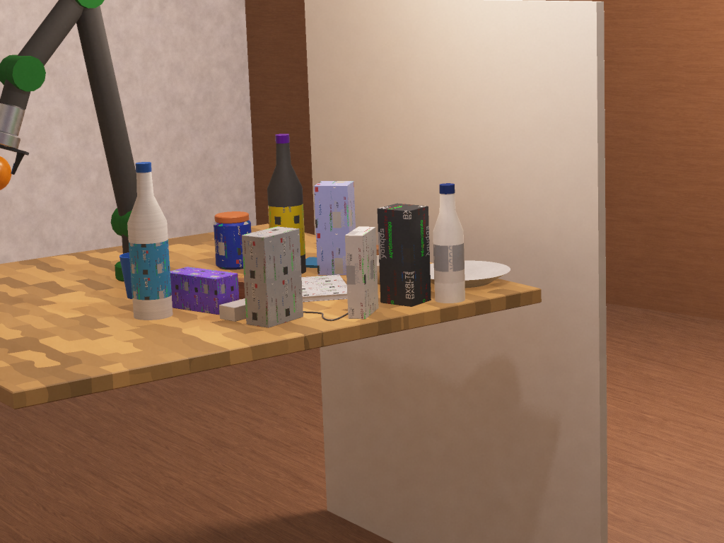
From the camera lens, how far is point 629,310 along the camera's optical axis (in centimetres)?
655.2

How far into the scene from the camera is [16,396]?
104.34 inches

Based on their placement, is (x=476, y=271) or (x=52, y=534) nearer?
(x=476, y=271)

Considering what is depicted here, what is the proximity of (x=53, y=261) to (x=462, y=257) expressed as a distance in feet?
3.540

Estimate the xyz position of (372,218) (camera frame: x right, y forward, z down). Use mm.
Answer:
(27, 3996, -132)

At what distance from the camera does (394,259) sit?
3.148 metres

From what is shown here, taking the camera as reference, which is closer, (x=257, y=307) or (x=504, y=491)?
(x=257, y=307)

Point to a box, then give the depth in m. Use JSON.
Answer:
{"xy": [404, 254], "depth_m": 3.132}

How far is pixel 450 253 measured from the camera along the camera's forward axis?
10.311 ft

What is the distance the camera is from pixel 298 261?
3.068 meters

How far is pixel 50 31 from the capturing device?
3.299 meters

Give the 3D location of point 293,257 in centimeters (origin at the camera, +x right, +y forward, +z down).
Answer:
(-12.9, 305.6, -2.6)

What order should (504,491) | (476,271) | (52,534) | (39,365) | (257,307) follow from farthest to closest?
(52,534) → (504,491) → (476,271) → (257,307) → (39,365)

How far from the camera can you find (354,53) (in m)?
3.958

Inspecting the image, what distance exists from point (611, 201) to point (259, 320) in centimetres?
377.0

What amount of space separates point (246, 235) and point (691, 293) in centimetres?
371.3

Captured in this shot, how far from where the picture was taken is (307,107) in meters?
7.661

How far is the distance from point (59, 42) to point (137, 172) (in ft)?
1.352
